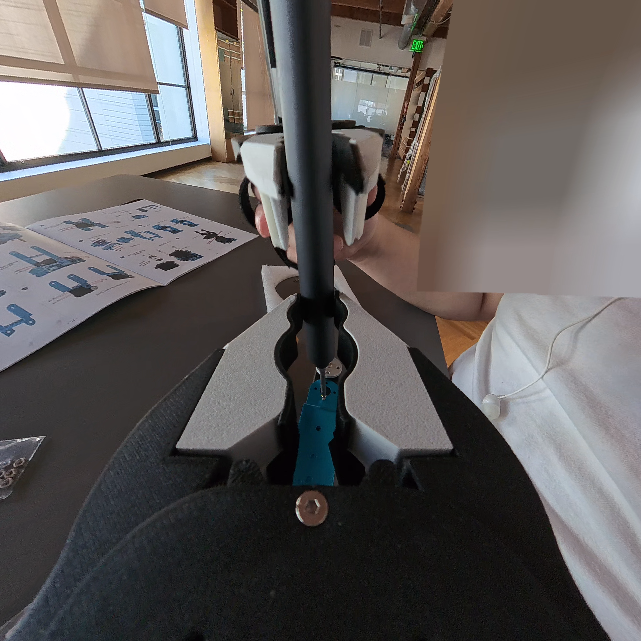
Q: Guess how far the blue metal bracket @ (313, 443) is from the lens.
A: Approximately 6.3 inches
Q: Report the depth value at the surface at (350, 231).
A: Approximately 5.5 inches
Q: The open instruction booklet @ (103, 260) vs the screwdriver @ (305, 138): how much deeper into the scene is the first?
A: Approximately 11.0 inches
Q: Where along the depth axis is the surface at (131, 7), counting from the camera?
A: Approximately 136.7 inches
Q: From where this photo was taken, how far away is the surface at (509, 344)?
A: Approximately 9.0 inches
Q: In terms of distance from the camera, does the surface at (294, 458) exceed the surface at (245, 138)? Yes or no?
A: Yes
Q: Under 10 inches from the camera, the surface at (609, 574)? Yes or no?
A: Yes
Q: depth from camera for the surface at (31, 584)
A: Approximately 5.4 inches
